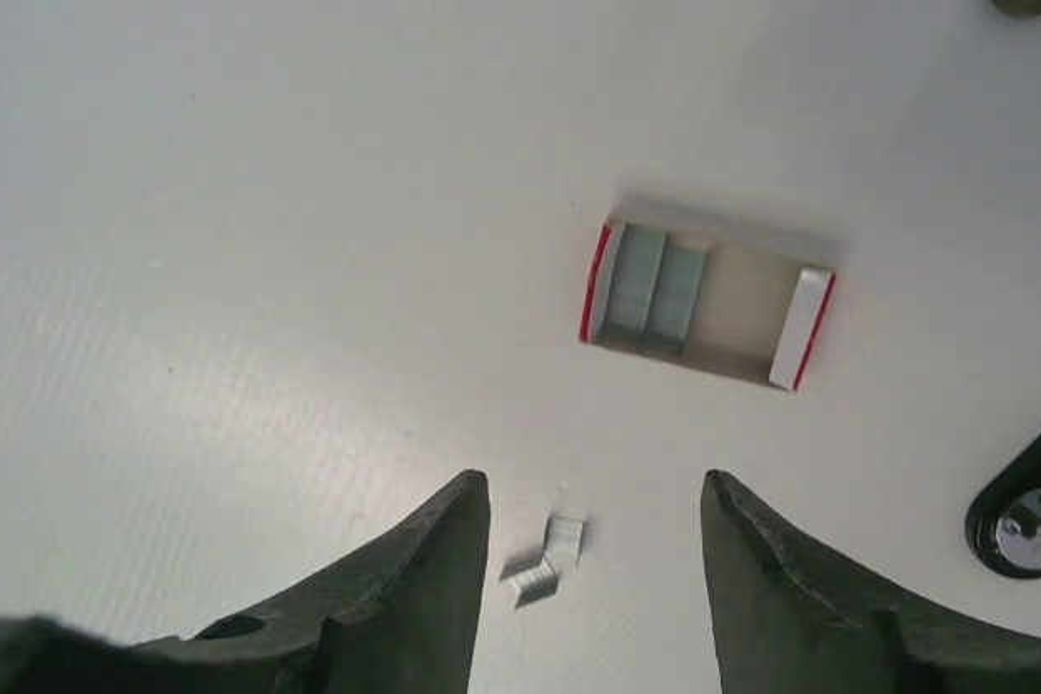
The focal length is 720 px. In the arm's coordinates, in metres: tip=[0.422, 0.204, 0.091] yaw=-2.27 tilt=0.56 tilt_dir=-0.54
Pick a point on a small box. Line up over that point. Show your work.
Small box: at (706, 304)
Going straight down, the gripper lands at: (619, 368)
Gap right in the picture ~ 0.026 m
Gap up in the picture ~ 0.022 m
Picture right, in the arm's axes = (cos(yaw), sin(yaw)) = (cos(-2.27), sin(-2.27)) = (-0.644, -0.765)
Picture up, in the arm's axes = (-sin(yaw), cos(yaw)) = (0.765, -0.644)
Move = gap right * picture right + gap up * picture up = 0.026 * (-0.644, -0.765) + 0.022 * (0.765, -0.644) = (0.000, -0.034) m
New position = tip + move = (0.422, 0.204) + (0.000, -0.034) = (0.422, 0.170) m
Distance to move = sqrt(0.000**2 + (-0.034)**2) = 0.034 m
Lined up to begin with (within 0.02 m)? 0.034 >= 0.02, so no
